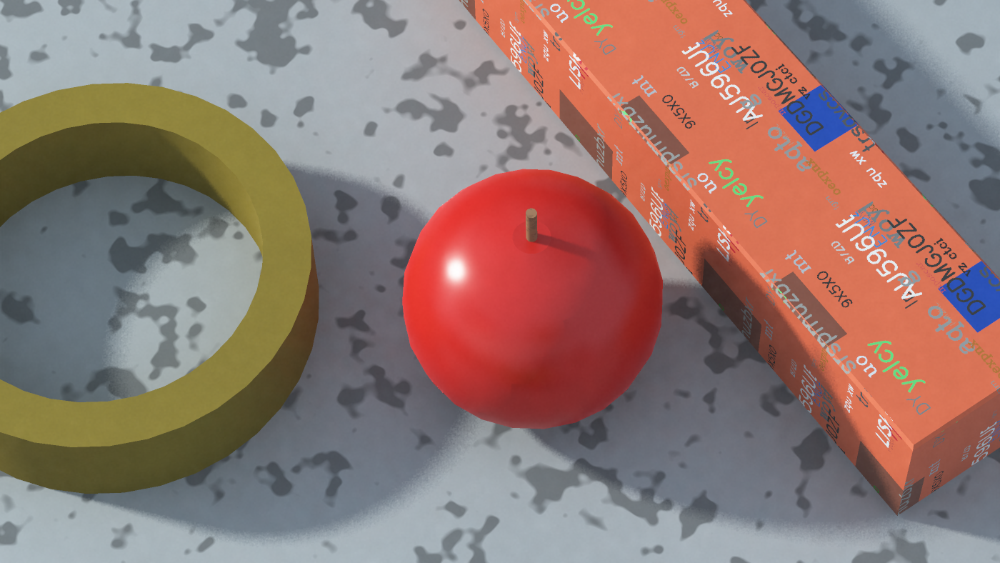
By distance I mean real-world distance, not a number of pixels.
Between the spot at (621, 107) and the spot at (838, 255), how far is it?
6.4 cm
Between the spot at (821, 233) and the spot at (298, 174), how far is it?
13.5 cm
Between the spot at (918, 544) and the spot at (284, 294), how far is it?
15.7 cm
